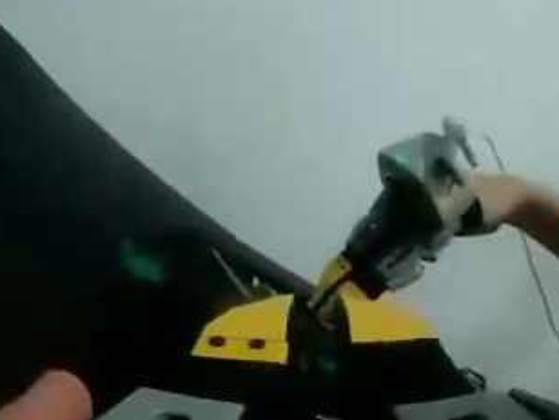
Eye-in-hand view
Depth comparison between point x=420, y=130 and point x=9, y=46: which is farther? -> point x=420, y=130
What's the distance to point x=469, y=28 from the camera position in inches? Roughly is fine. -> around 25 inches
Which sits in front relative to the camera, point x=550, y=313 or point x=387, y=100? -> point x=387, y=100
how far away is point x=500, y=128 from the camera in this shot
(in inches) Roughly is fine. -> around 29 inches
